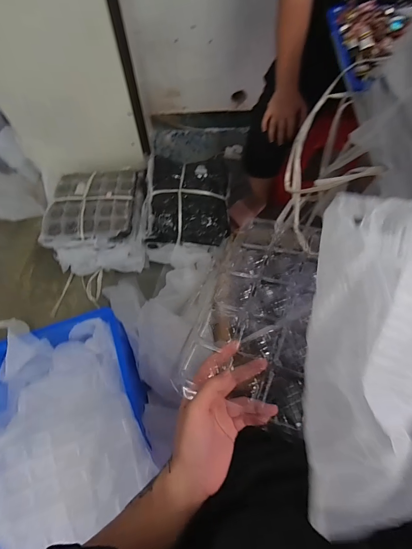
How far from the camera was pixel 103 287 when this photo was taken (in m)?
1.107

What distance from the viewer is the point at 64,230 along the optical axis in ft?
3.245

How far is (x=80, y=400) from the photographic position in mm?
766

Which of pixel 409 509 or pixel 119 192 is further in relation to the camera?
pixel 119 192

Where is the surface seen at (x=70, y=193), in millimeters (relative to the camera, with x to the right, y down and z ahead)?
(-488, -294, 1035)

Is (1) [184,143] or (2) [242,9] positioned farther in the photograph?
(1) [184,143]

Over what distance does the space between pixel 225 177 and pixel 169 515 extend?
1014 millimetres

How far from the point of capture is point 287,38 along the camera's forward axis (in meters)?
0.723

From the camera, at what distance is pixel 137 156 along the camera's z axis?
3.731 ft

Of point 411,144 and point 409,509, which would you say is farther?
point 411,144

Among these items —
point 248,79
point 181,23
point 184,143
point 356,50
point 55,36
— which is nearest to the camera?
point 356,50

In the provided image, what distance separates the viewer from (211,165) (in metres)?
1.077

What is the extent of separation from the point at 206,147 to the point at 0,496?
1389mm

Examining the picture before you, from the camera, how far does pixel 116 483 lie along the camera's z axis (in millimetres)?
660

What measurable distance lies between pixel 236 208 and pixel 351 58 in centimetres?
69.2

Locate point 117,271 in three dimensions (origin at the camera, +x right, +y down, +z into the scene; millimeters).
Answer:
(-349, -12, 1126)

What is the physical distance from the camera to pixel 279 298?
37.6 centimetres

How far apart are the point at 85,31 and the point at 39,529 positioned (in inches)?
48.94

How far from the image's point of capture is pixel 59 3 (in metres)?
0.746

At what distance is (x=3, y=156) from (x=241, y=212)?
0.987 m

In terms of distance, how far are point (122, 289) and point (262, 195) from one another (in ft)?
2.201

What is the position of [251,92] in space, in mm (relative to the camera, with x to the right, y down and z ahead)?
(201, -802, 1258)

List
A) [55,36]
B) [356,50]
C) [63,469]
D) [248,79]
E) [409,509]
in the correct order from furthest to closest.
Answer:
1. [248,79]
2. [55,36]
3. [63,469]
4. [356,50]
5. [409,509]
